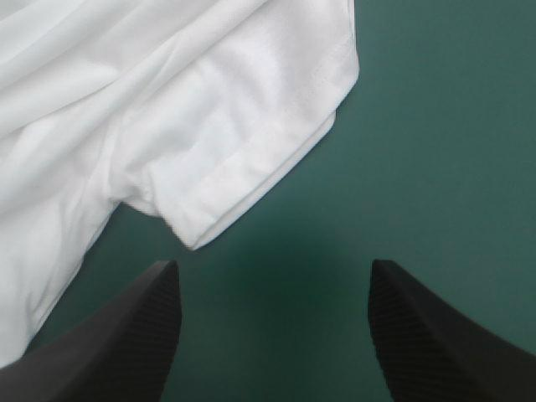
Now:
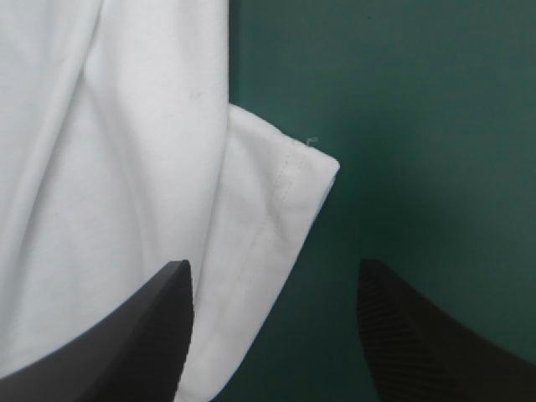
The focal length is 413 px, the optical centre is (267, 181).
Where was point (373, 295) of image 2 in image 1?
on the gripper
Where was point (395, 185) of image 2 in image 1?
[303, 254]
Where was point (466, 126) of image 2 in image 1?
[349, 207]
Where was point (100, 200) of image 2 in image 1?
[43, 283]
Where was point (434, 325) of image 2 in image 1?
on the gripper
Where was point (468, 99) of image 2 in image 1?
[349, 187]
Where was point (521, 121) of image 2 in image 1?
[386, 203]
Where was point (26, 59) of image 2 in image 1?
out of view
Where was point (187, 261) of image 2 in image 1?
on the gripper
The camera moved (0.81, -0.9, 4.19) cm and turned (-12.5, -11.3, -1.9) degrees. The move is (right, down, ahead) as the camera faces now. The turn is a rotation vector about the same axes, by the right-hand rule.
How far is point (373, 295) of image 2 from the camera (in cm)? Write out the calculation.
In image 1: it moves with the camera, so can't triangulate
Depth by eye: about 10.4 cm
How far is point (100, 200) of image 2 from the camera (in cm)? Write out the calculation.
In image 1: (43, 283)
Lens distortion: small
Without the rotation = (43, 283) rotated by (12.5, 11.3, 1.9) degrees = (142, 181)
Parallax in x = 142 - 100 = 42 px
Pixels from centre = 142 - 267 = -125 px
Depth = (focal length * move right - pixels from centre * move ahead) / parallax = (413 * 0.81 - (-125) * 4.19) / 42 = (334.53 - (-523.75)) / 42 = 858.28 / 42 = 20.4 cm
